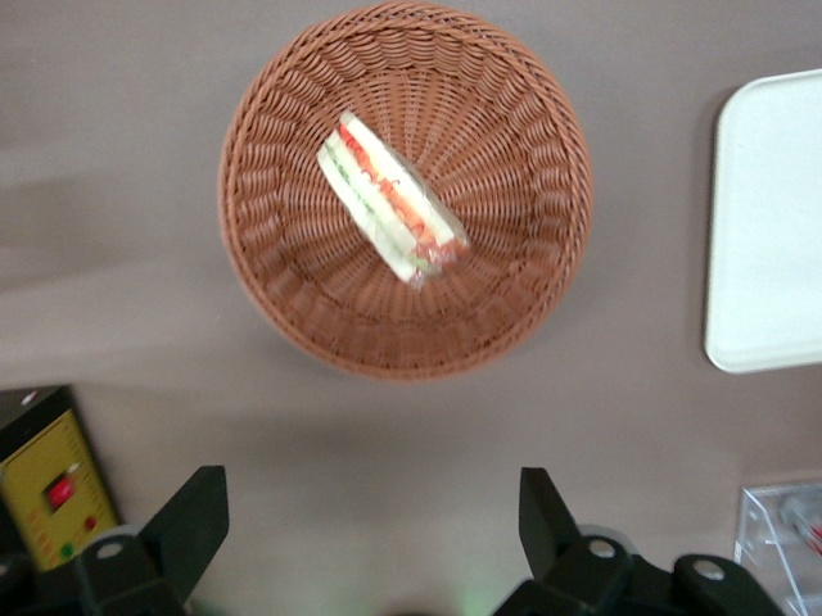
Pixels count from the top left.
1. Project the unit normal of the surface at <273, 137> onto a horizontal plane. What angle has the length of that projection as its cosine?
~29 degrees
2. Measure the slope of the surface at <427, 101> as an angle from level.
~3 degrees
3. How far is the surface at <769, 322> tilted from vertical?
~90 degrees
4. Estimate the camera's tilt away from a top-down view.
~19 degrees
